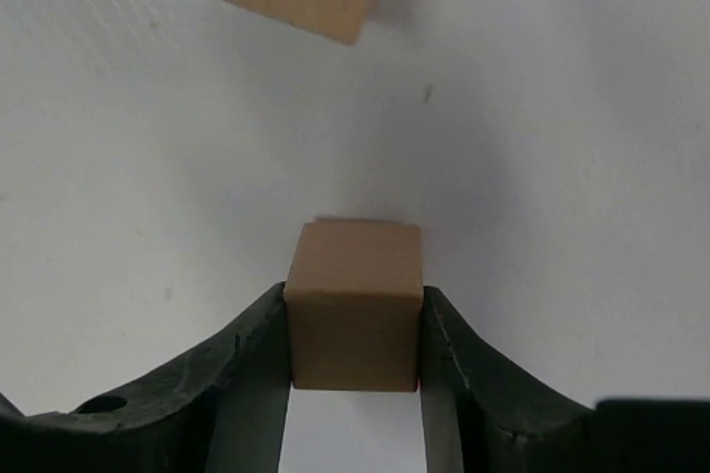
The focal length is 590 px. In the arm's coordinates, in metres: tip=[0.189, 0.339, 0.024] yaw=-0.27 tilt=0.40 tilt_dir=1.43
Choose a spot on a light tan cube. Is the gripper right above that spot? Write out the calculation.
Light tan cube: pixel (354, 303)
Spot straight below the gripper: (356, 297)
Gap right in the picture ≈ 0.001 m
Gap up in the picture ≈ 0.011 m
Picture right, in the arm's axes = (cos(yaw), sin(yaw)) = (cos(-0.27), sin(-0.27)) = (0.964, -0.267)
Picture up, in the arm's axes = (-sin(yaw), cos(yaw)) = (0.267, 0.964)
Move = gap right * picture right + gap up * picture up = 0.001 * (0.964, -0.267) + 0.011 * (0.267, 0.964) = (0.004, 0.010) m
Goal = tip + move = (0.189, 0.339) + (0.004, 0.010) = (0.193, 0.349) m
Distance to move = sqrt(0.004^2 + 0.010^2) = 0.011 m
Lined up (within 0.02 m)? 0.011 < 0.02, so yes
